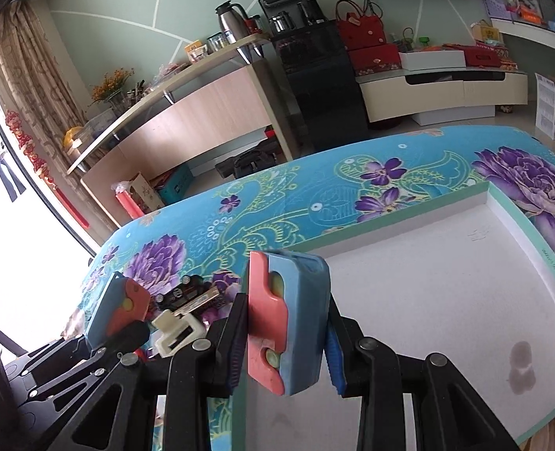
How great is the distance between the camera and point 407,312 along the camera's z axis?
168 millimetres

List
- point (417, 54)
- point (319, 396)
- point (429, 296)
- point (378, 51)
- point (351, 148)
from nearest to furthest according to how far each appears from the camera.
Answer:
1. point (319, 396)
2. point (429, 296)
3. point (351, 148)
4. point (417, 54)
5. point (378, 51)

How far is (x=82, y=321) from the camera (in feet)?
1.089

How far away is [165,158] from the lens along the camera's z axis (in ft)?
5.051

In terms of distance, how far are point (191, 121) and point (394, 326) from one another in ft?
5.057

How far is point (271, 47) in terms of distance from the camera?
1.105 meters

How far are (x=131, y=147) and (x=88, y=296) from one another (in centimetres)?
145.3

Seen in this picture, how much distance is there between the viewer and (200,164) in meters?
1.763

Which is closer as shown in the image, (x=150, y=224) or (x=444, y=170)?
(x=444, y=170)

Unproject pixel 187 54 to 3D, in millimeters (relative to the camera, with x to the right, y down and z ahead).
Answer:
(-575, -1102, 1174)

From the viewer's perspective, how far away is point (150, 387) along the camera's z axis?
0.198 feet

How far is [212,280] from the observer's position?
11.66 inches

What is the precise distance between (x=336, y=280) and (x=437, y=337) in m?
0.111

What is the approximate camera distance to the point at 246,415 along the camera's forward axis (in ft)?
0.481

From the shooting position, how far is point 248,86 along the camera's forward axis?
1202 mm

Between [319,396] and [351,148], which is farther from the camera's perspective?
[351,148]

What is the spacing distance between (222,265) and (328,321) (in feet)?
0.759

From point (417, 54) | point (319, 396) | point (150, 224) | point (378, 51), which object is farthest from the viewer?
point (378, 51)

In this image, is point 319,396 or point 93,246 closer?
point 319,396

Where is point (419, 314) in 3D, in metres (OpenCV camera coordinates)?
(0.116, 0.071, 0.162)

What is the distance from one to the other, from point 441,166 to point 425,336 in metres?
0.234

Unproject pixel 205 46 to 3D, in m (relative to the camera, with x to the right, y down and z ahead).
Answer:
(-0.422, -1.059, 1.074)

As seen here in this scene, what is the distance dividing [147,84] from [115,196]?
0.823 meters
